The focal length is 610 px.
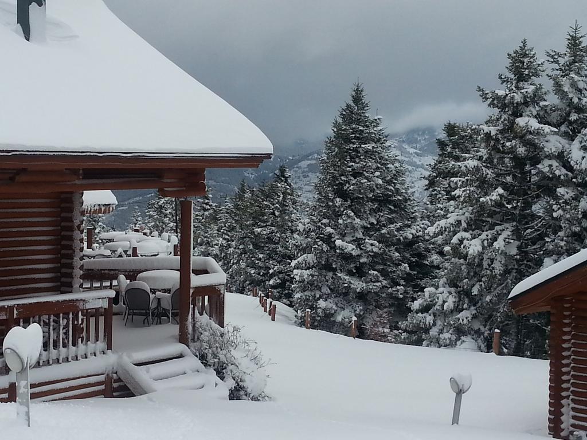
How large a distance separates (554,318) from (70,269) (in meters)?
8.59

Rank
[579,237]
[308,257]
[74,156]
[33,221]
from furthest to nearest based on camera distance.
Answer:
1. [308,257]
2. [579,237]
3. [33,221]
4. [74,156]

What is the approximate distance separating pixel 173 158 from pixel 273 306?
17.6 m

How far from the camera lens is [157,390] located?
8.30 meters

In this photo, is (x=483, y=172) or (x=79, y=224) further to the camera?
(x=483, y=172)

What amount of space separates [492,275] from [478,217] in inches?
91.3

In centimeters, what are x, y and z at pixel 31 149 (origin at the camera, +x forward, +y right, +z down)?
(684, -292, -79)

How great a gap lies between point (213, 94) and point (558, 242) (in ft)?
47.0

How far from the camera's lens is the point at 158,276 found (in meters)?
10.9

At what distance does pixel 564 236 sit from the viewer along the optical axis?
20.4 meters

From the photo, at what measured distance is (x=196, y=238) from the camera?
53.3m

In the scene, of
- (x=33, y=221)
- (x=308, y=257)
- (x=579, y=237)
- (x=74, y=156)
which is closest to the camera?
(x=74, y=156)

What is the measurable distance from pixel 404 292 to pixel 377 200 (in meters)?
4.67

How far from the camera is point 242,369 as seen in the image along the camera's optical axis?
32.4ft

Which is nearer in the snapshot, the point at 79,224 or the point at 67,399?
the point at 67,399

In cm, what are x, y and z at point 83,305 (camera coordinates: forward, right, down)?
(813, -277, 113)

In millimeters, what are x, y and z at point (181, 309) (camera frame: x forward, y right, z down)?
(9508, -1734, 1388)

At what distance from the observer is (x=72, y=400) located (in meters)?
7.57

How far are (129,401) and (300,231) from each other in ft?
72.2

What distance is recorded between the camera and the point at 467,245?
21.6m

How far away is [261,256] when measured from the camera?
4028 centimetres

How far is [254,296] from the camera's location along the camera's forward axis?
34.1 meters

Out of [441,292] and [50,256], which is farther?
[441,292]
